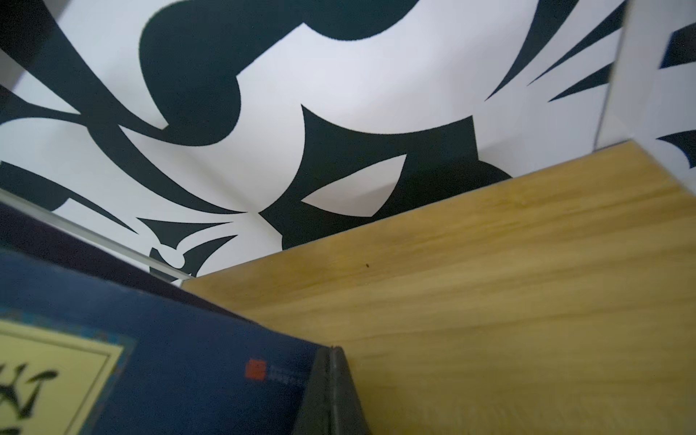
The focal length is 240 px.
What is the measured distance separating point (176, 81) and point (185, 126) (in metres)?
0.036

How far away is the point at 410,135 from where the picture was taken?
0.211 meters

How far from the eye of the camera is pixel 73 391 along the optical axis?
0.182 ft

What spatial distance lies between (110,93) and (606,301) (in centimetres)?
30.3

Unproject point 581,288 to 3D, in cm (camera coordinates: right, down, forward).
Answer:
(8.2, 2.1, 8.0)

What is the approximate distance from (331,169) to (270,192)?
0.237 feet

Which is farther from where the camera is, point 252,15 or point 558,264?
point 252,15

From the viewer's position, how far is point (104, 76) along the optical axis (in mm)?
180

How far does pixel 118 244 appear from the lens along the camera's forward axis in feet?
1.097

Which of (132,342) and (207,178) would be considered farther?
(207,178)

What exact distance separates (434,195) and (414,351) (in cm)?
19.4

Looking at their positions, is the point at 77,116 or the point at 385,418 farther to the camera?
the point at 77,116

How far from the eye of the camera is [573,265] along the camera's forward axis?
0.084 metres

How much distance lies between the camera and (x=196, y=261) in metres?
0.369

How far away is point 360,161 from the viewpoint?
23.2 centimetres

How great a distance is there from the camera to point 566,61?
0.169 m

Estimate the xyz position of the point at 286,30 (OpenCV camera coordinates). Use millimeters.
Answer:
(-30, -115, 159)
